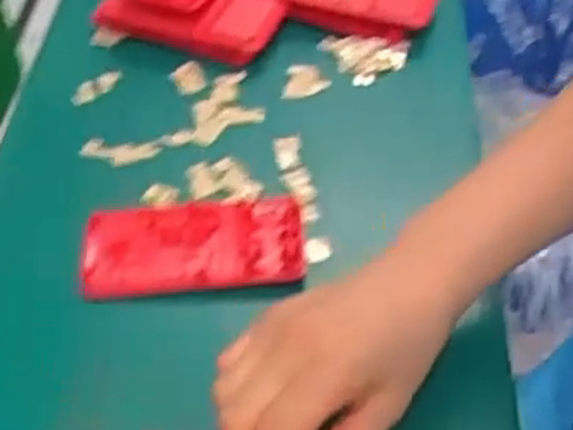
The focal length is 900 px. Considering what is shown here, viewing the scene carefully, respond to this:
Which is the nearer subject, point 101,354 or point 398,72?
point 398,72

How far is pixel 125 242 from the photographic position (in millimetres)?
501

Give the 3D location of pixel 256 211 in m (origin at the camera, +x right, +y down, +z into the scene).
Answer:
(-0.017, -0.002, 0.519)

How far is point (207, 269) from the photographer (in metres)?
0.485

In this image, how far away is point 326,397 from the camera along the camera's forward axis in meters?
0.374

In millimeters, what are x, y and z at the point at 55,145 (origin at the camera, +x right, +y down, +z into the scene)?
(-192, -58, 770)

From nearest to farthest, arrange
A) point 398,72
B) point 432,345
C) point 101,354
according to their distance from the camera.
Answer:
1. point 432,345
2. point 398,72
3. point 101,354

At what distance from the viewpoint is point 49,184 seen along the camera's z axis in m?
0.772

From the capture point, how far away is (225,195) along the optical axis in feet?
1.766

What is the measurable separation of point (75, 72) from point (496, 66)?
0.459 m

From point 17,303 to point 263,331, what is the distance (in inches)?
16.64

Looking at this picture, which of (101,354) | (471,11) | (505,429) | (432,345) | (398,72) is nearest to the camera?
(432,345)

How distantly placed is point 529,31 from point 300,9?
1.393 feet

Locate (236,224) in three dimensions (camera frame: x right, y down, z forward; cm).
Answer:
(-2.8, 0.5, 50.9)

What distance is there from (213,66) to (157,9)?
0.056 metres

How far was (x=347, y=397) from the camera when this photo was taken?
377mm

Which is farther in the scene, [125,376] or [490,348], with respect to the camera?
[125,376]

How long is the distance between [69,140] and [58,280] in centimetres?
11.8

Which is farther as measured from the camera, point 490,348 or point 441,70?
point 441,70

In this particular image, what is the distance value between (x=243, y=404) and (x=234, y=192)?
0.608 ft

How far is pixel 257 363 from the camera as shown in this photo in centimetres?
38.8

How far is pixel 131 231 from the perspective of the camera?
504mm

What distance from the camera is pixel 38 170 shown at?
0.767 metres
